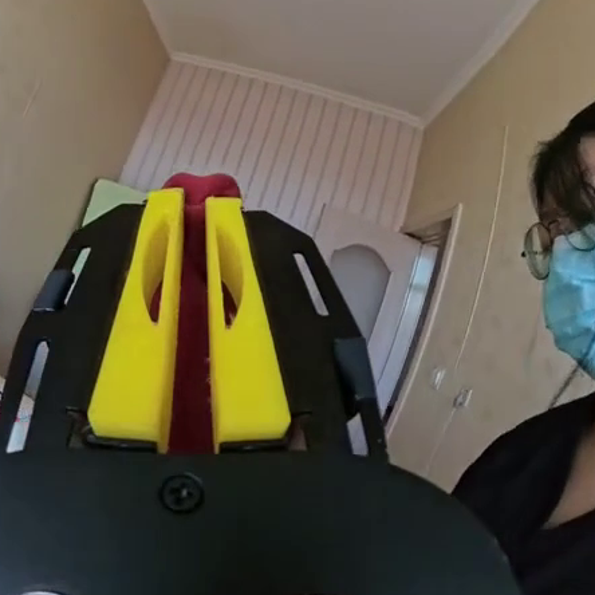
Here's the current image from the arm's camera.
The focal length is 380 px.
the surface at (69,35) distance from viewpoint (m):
1.62
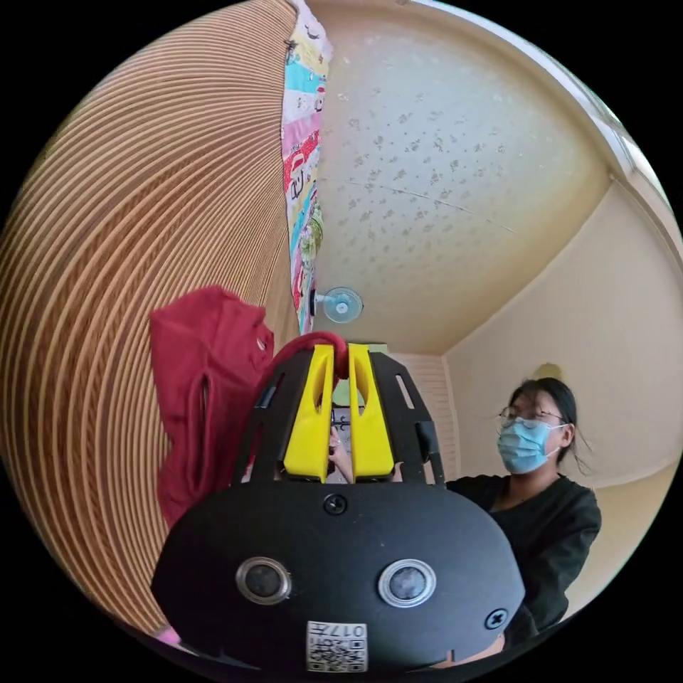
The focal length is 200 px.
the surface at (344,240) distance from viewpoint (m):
1.64
